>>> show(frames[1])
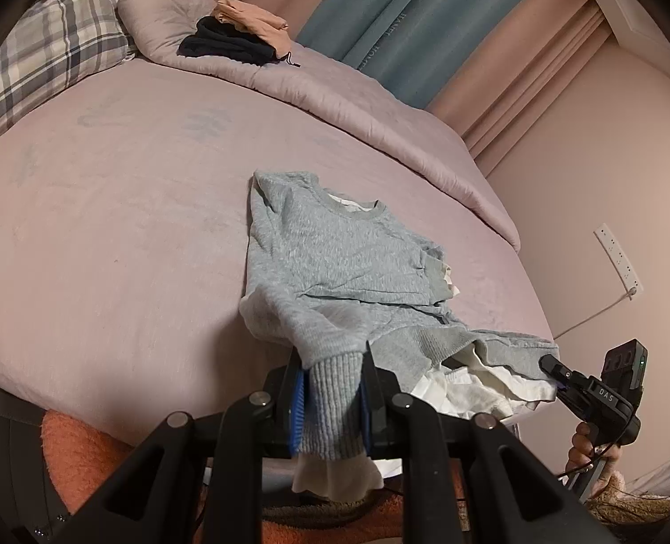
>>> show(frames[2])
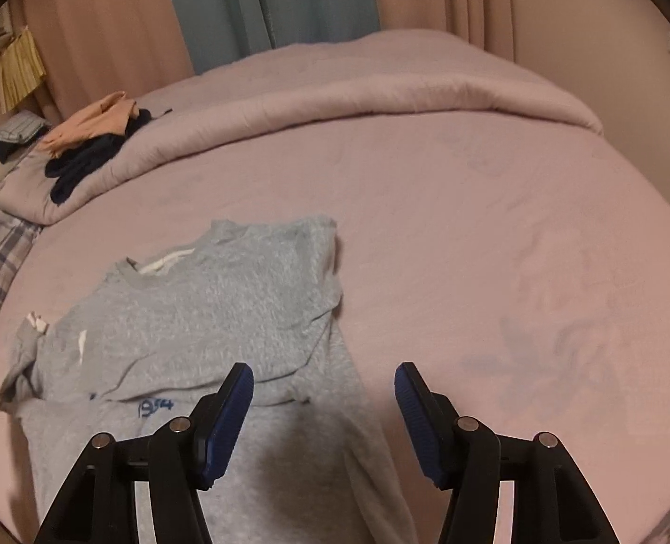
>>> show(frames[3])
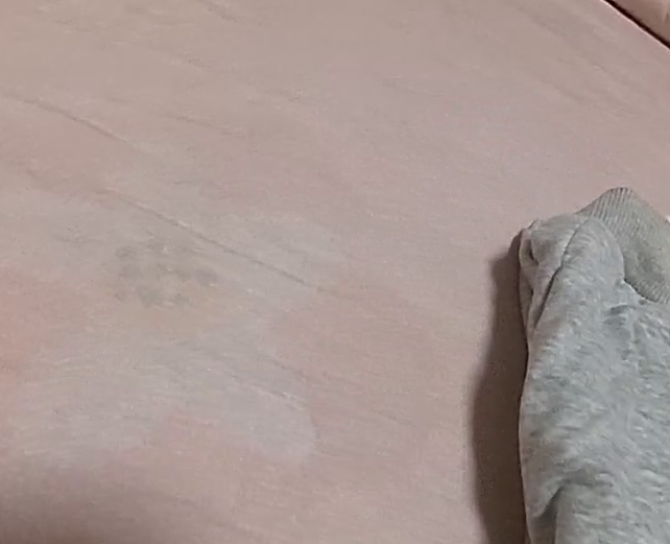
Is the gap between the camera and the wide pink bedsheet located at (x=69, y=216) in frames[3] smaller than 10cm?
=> no
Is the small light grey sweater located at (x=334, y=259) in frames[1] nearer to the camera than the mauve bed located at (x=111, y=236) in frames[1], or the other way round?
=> the mauve bed
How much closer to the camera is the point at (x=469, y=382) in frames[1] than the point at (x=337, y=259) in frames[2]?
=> 7.1cm
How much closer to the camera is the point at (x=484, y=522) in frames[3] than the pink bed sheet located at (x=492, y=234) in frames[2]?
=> 8.9cm
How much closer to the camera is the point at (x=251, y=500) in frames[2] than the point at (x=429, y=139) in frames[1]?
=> 85.9cm
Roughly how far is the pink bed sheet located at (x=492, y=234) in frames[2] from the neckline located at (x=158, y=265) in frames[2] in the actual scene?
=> 37.5cm
